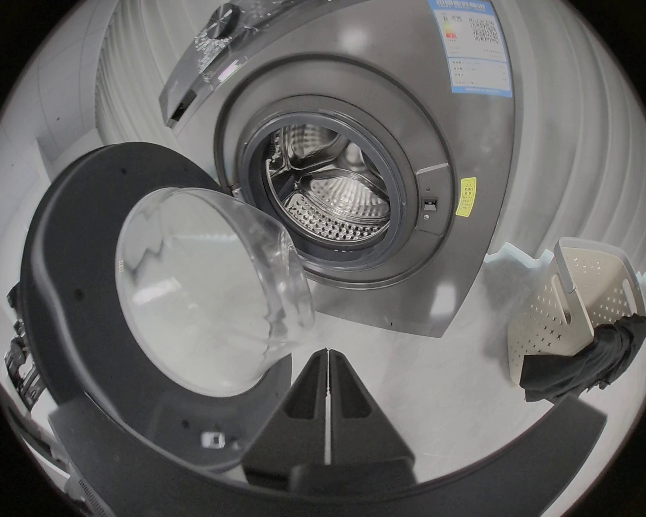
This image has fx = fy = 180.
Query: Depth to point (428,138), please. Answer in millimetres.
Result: 155 millimetres
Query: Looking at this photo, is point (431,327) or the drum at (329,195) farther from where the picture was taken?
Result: the drum at (329,195)
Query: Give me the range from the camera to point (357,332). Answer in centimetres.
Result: 59.3 centimetres
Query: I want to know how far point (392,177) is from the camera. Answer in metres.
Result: 0.211 metres
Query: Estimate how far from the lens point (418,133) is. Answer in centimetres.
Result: 15.7 centimetres
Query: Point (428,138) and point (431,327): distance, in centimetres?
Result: 46.8 centimetres
